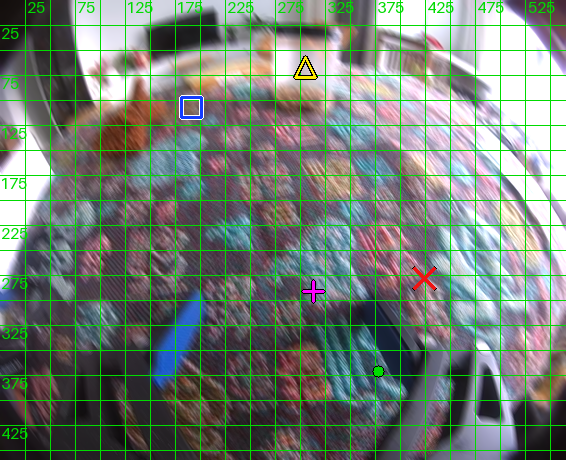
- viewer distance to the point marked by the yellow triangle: 19.8 cm
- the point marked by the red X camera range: 11.7 cm
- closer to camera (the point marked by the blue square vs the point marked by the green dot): the point marked by the green dot
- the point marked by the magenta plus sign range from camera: 11.7 cm
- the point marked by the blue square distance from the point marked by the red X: 35.2 cm
